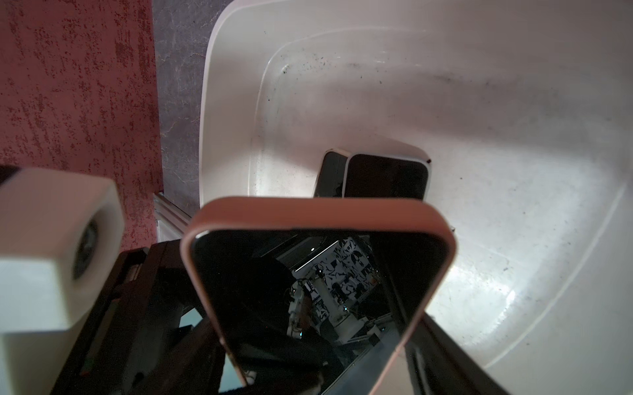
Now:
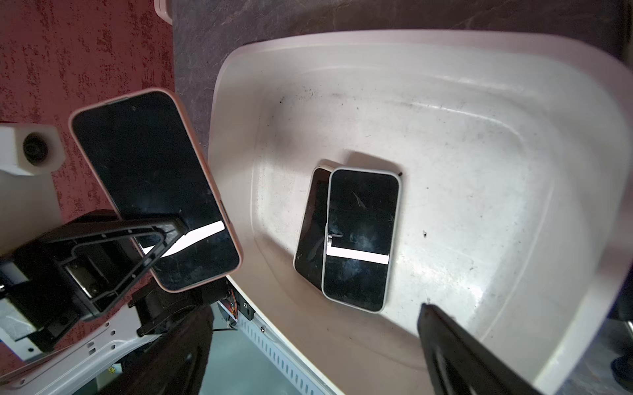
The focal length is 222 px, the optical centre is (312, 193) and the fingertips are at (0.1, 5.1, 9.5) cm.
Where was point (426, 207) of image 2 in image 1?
[457, 200]
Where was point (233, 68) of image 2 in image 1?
[229, 27]
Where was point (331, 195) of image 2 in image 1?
[347, 183]
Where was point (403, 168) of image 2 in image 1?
[433, 154]
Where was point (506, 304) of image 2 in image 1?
[549, 310]
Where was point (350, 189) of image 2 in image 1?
[369, 176]
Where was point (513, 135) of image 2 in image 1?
[578, 119]
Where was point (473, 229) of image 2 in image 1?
[512, 226]
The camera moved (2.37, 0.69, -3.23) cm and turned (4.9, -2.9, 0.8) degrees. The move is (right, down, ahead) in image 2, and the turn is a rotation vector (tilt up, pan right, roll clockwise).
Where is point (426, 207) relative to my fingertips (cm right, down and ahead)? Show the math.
Same point in image 1: (457, 200)
Lens distortion: small
Without the rotation = (457, 200) rotated by (-4.9, 2.9, -0.8) degrees = (475, 218)
Disparity in x = 475 - 426 = 49 px
Pixels from centre = 475 - 312 = 163 px
Depth = (focal length * move right - pixels from centre * move ahead) / disparity = (222 * 2.37 - 163 * (-3.23)) / 49 = (526.14 - (-526.49)) / 49 = 1052.63 / 49 = 21.5 cm
Right of the camera = (x - centre x) * depth / focal length = (426 - 312) * 21.5 / 222 = 11.0 cm
Down from the camera = (y - centre y) * depth / focal length = (207 - 193) * 21.5 / 222 = 1.4 cm
Offset = (right, down, depth) - fingertips = (11.0, 1.4, 21.5) - (0.1, 5.1, 9.5) = (10.9, -3.7, 12.0) cm
Would closing now pinch that exact spot? no
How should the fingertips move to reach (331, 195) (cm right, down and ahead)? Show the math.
Same point in image 1: (347, 183)
Lens distortion: small
Without the rotation = (347, 183) rotated by (-4.9, 2.9, -0.8) degrees = (359, 201)
Disparity in x = 359 - 331 = 28 px
Pixels from centre = 359 - 312 = 47 px
Depth = (focal length * move right - pixels from centre * move ahead) / disparity = (222 * 2.37 - 47 * (-3.23)) / 28 = (526.14 - (-151.81)) / 28 = 677.95 / 28 = 24.2 cm
Right of the camera = (x - centre x) * depth / focal length = (331 - 312) * 24.2 / 222 = 2.1 cm
Down from the camera = (y - centre y) * depth / focal length = (195 - 193) * 24.2 / 222 = 0.2 cm
Offset = (right, down, depth) - fingertips = (2.1, 0.2, 24.2) - (0.1, 5.1, 9.5) = (2.0, -4.9, 14.7) cm
Would closing now pinch that exact spot? no
